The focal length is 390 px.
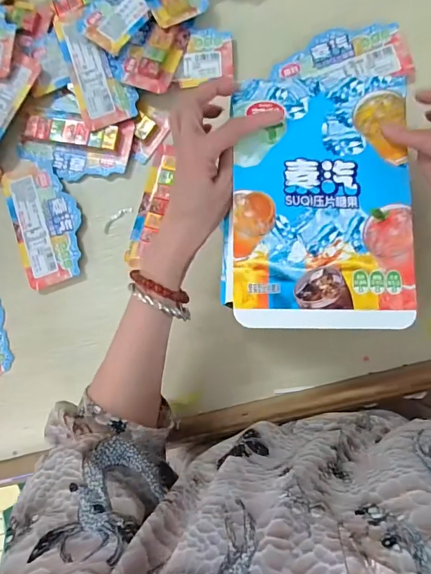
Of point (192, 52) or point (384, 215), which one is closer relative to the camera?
point (384, 215)

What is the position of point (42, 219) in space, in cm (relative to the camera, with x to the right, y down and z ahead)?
(-20.1, -7.8, 45.2)

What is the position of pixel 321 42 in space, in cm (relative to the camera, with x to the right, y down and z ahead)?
(11.7, -27.0, 43.1)

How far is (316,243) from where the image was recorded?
0.322 m

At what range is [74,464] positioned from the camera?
0.271 m

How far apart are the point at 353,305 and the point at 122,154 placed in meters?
0.304

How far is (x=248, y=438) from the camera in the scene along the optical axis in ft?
1.069

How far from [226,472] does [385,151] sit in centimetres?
28.7

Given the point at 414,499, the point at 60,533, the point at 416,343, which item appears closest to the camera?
the point at 414,499

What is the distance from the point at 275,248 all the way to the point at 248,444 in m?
0.160

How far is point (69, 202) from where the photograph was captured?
45.1 cm

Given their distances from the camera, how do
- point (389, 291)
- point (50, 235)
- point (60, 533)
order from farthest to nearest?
1. point (50, 235)
2. point (389, 291)
3. point (60, 533)

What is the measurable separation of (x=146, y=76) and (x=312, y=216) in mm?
260

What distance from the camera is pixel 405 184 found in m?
0.335

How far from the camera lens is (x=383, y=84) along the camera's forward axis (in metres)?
0.342

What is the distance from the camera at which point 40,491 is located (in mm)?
275

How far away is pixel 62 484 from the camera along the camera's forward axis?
277 millimetres

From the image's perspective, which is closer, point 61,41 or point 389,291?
point 389,291

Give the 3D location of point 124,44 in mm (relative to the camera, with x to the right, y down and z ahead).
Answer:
(-103, -274, 440)

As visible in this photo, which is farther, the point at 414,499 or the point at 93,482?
the point at 93,482

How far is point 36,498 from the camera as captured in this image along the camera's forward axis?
27.5cm

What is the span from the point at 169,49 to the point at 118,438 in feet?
1.351
